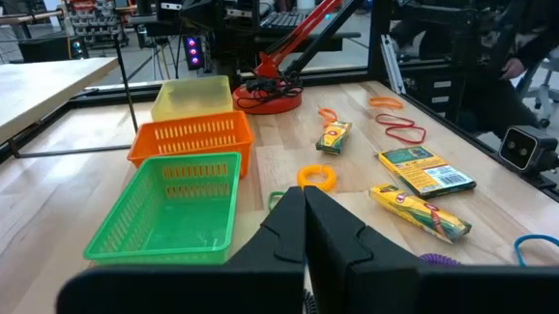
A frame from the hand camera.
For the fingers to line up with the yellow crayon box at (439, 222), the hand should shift 14.4 centimeters to the right.
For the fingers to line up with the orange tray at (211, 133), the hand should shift 10.9 centimeters to the left.
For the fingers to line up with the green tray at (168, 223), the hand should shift 12.9 centimeters to the left.
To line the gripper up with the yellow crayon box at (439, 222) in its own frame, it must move 11.5 centimeters down.
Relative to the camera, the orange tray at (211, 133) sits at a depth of 47.8 centimeters.
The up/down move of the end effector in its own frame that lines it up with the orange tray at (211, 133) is 9.4 centimeters down.
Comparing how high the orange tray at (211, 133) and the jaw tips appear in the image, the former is higher.
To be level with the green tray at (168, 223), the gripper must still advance 19.7 centimeters.
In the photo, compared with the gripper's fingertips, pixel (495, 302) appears lower.
